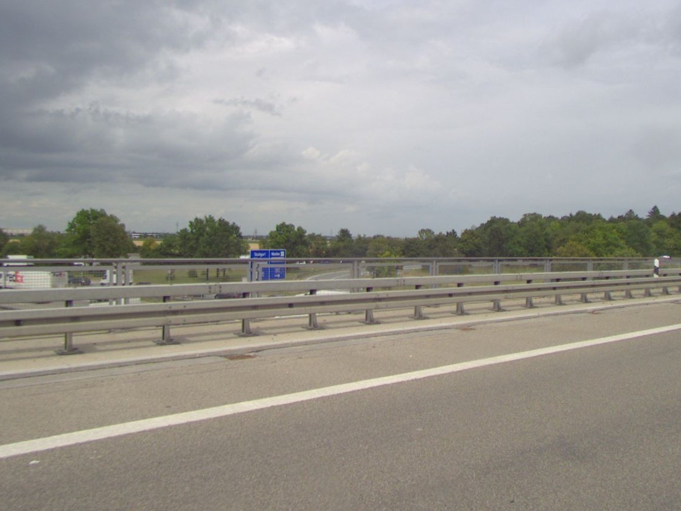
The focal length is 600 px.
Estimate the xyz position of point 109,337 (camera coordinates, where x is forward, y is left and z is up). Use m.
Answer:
(8.86, 3.39, -1.15)

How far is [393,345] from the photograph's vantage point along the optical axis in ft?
30.5

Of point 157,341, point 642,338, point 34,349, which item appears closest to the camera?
point 34,349

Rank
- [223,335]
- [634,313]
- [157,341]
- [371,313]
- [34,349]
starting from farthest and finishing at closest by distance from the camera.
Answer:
[634,313], [371,313], [223,335], [157,341], [34,349]

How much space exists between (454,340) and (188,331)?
427 cm

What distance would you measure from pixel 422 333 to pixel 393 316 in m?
1.39

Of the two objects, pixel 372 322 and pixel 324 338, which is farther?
pixel 372 322

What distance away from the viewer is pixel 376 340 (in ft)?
32.1

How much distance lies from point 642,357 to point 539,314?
16.7 ft

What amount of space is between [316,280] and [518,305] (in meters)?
6.34

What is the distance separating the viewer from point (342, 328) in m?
10.5

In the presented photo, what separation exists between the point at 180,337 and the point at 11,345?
224 cm

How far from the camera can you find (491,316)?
12534mm

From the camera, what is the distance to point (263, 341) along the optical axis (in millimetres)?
8975

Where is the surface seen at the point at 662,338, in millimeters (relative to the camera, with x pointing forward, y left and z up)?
(10189, -5534, -1370)

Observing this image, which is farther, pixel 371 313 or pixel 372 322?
pixel 371 313

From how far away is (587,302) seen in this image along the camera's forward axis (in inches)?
624

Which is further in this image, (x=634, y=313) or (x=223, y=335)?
(x=634, y=313)

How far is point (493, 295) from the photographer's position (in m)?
13.1

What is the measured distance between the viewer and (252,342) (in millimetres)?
8998

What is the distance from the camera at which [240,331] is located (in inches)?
374

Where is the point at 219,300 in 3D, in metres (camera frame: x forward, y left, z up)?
(10.39, 2.08, -0.75)

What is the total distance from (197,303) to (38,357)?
7.03ft
